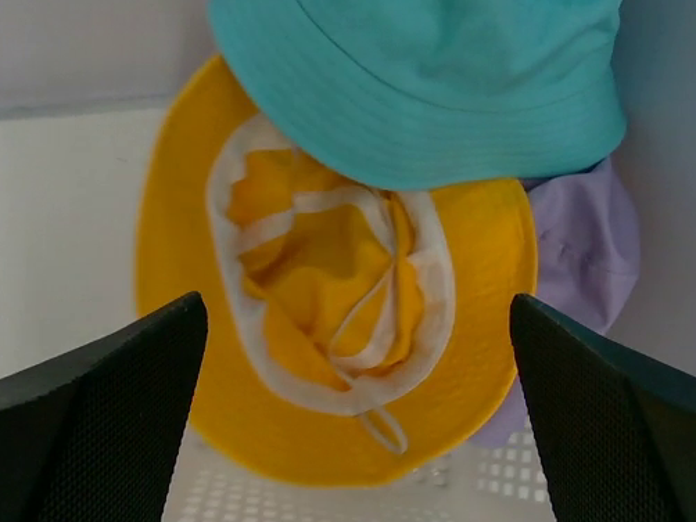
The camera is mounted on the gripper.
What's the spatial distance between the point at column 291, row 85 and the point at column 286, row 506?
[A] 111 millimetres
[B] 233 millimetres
B
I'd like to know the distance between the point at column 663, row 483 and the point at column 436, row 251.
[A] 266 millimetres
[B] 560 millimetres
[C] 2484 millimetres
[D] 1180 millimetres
A
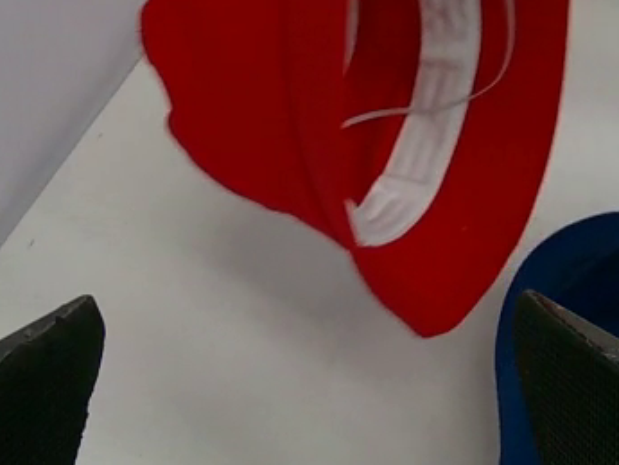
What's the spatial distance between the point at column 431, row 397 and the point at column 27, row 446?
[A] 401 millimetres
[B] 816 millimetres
A
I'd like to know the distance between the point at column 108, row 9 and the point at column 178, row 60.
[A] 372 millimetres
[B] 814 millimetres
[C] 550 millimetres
A
